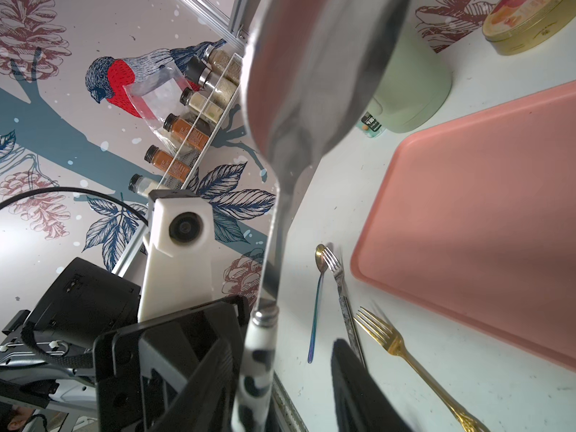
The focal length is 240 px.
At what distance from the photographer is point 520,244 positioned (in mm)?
253

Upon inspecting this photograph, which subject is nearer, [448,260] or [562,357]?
[562,357]

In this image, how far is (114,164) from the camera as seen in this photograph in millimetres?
572

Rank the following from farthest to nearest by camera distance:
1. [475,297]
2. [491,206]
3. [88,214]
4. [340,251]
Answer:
1. [88,214]
2. [340,251]
3. [491,206]
4. [475,297]

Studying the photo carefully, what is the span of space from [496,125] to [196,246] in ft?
1.324

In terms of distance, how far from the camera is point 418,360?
28.3 centimetres

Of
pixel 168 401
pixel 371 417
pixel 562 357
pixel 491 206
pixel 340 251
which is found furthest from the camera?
pixel 340 251

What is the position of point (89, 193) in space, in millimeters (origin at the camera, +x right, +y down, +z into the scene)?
(-464, -49, 547)

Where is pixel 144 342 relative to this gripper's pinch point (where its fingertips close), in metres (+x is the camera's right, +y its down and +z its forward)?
(-0.071, 0.011, 0.027)

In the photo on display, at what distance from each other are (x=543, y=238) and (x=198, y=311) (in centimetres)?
31.5

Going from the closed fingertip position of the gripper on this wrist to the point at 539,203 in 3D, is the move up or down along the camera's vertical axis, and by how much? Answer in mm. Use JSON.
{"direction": "up", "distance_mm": 62}

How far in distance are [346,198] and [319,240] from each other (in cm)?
10.8

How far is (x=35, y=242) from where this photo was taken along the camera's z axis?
1.750 feet

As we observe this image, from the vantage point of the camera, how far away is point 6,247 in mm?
514

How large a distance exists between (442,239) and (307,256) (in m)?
0.301

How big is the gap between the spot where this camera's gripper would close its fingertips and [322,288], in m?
0.402

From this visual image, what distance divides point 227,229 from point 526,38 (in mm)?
697

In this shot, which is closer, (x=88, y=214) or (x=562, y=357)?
(x=562, y=357)

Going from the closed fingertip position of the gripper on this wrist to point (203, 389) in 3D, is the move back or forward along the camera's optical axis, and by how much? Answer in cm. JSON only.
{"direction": "back", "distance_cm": 2.8}

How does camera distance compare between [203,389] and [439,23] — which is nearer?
[203,389]

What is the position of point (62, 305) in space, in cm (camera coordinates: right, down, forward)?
(-15.9, 5.9, 16.4)

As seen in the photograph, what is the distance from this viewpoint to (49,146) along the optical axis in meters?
0.526

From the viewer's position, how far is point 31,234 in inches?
20.87

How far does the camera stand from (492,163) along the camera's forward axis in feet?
1.028

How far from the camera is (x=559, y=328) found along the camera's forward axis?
20.8cm

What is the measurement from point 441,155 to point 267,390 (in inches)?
16.28

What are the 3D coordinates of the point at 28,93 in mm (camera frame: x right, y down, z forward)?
(-573, -251, 509)
